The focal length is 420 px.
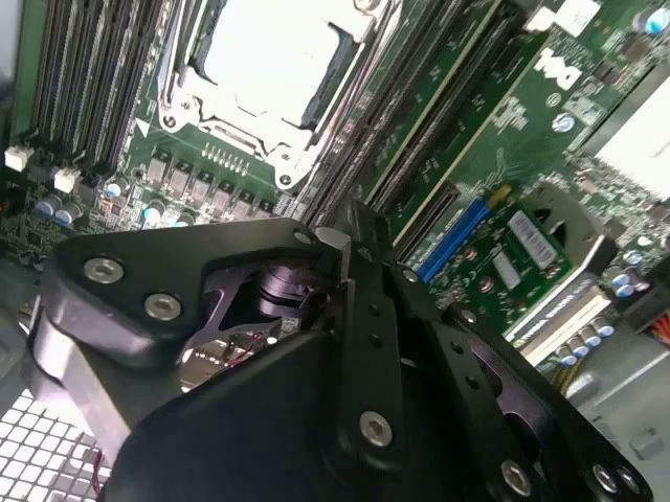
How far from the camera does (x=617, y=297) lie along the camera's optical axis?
0.224 meters

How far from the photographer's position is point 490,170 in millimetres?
190

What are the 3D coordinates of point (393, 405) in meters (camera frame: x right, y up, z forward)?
(0.010, -0.027, 0.071)

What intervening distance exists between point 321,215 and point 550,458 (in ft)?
0.459

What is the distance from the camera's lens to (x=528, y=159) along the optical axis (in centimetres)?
18.7

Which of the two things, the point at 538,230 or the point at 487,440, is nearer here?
the point at 487,440

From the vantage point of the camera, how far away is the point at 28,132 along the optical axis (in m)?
0.178

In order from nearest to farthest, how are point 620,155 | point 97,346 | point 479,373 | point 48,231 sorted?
point 97,346 → point 479,373 → point 620,155 → point 48,231

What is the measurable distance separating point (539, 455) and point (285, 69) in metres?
0.151

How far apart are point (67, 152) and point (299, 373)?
0.555 ft

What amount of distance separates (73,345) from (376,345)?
0.182 ft

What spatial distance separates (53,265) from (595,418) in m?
0.270

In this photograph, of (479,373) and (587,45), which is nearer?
(479,373)

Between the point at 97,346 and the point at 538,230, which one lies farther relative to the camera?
the point at 538,230

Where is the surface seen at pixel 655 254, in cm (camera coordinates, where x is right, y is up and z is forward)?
(16.7, -0.4, 21.2)

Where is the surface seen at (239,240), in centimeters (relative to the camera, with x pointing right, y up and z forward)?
(-2.3, 0.2, 10.2)

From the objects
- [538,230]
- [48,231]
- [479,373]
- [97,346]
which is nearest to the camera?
[97,346]

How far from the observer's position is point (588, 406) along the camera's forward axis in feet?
0.779

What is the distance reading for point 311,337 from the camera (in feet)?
0.289

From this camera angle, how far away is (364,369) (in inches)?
3.00

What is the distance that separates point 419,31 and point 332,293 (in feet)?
0.357

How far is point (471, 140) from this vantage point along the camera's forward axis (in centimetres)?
15.3

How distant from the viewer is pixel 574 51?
162 millimetres
